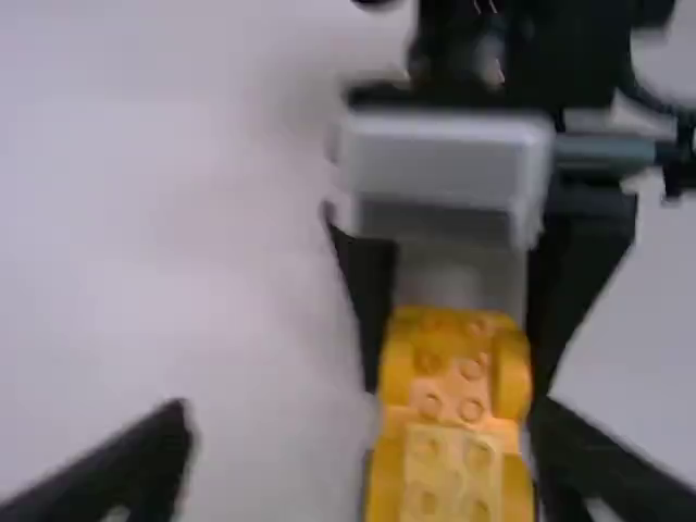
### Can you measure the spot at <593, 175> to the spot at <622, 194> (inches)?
0.4 inches.

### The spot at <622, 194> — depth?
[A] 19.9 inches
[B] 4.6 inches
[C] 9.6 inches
[B]

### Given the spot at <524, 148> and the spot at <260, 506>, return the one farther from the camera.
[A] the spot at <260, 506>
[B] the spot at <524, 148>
[A]

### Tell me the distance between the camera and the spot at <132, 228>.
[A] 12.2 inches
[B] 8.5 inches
[B]

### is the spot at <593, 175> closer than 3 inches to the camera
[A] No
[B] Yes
[A]

